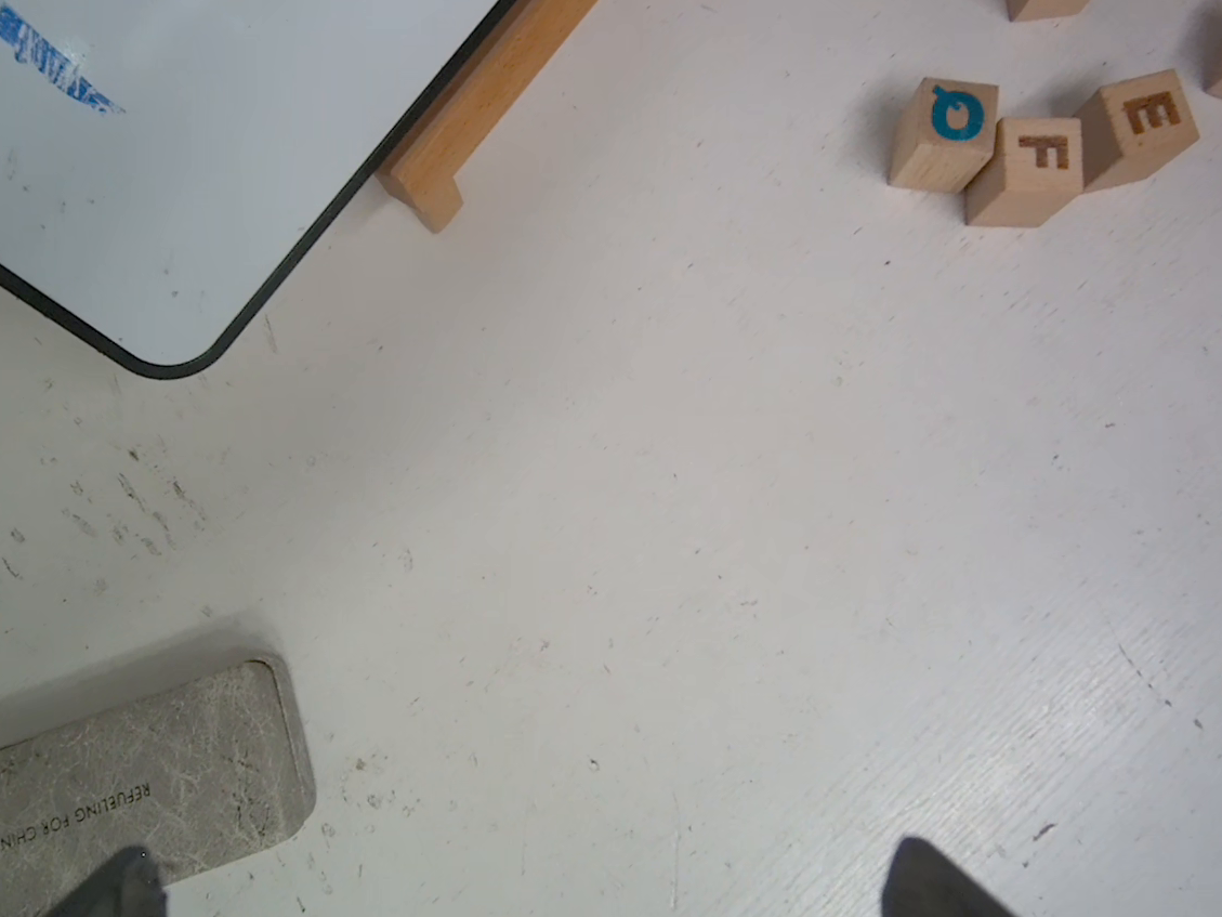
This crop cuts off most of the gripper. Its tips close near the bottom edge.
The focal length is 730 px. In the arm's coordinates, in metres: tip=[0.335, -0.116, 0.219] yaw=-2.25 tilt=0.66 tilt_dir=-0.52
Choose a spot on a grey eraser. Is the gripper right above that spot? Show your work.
Grey eraser: at (96, 806)
Going straight down, the gripper lands at: (591, 695)
Error right in the picture ~ -0.189 m
Error up in the picture ~ -0.037 m
Picture right, in the arm's axes = (cos(yaw), sin(yaw)) = (cos(-2.25), sin(-2.25)) = (-0.628, -0.778)
Picture up, in the arm's axes = (-sin(yaw), cos(yaw)) = (0.778, -0.628)
Move = error right * picture right + error up * picture up = -0.189 * (-0.628, -0.778) + (-0.037) * (0.778, -0.628) = (0.090, 0.170) m
Target = tip + move = (0.335, -0.116) + (0.090, 0.170) = (0.425, 0.054) m
Distance to move = sqrt(0.090**2 + 0.170**2) = 0.192 m
Lined up (within 0.02 m)? 0.192 >= 0.02, so no
